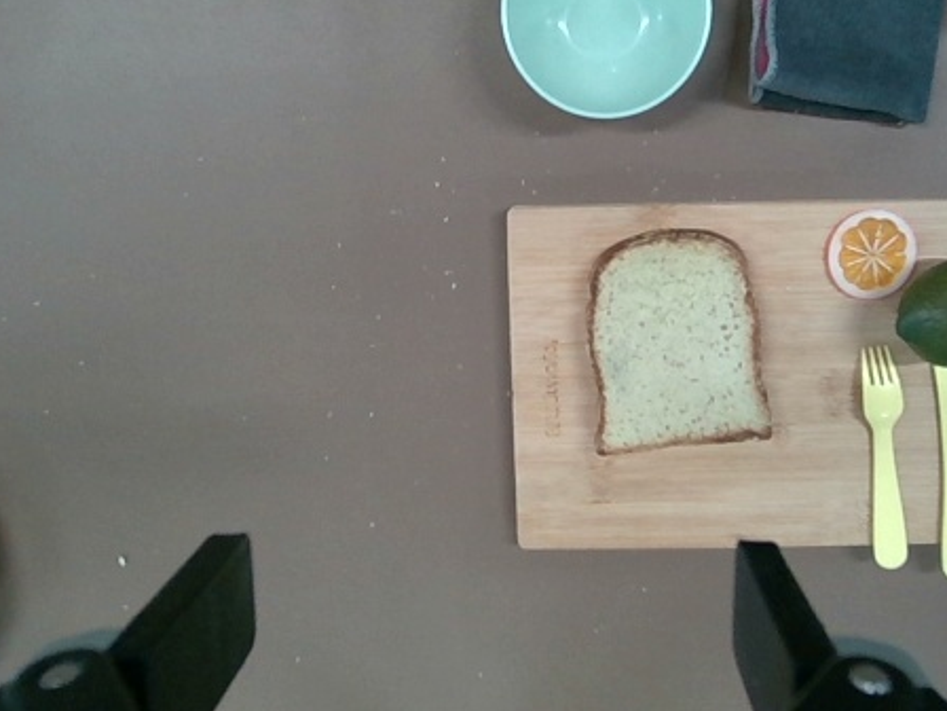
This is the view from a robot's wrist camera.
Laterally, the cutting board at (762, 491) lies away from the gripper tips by 0.156 m to the right.
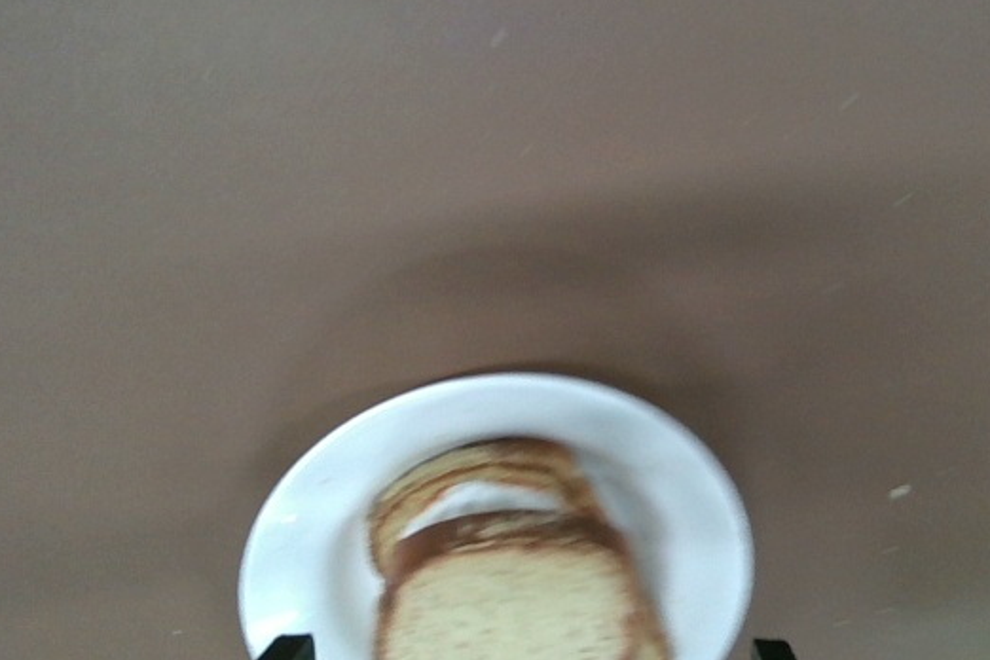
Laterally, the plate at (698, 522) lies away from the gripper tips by 0.062 m to the right.
